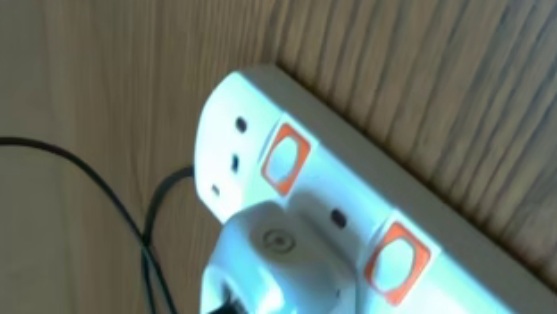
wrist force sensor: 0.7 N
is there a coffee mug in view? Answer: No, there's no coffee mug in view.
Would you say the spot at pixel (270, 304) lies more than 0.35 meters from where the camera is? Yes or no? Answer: no
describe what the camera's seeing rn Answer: A white power strip with orange-framed switches lies on a brown wood-grain surface, with something white plugged in and dark cables to the left.
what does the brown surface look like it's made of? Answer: Wood, or a wood-look laminate.
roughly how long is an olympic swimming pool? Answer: An Olympic swimming pool is 50 metres long.
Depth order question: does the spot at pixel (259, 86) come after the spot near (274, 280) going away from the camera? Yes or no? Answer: yes
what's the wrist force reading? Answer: 0.7 N
